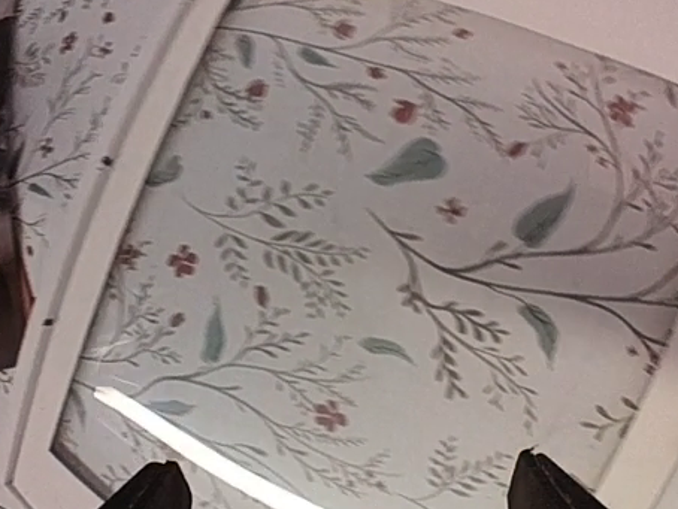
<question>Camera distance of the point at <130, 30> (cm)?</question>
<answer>28.2cm</answer>
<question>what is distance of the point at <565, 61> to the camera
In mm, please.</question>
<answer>197mm</answer>
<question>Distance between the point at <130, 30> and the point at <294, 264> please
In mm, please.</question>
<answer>192mm</answer>
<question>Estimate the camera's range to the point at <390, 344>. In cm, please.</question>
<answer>21.0cm</answer>
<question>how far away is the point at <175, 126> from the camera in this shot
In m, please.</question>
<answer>0.259m</answer>
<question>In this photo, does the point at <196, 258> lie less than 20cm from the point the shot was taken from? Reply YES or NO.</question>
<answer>NO</answer>
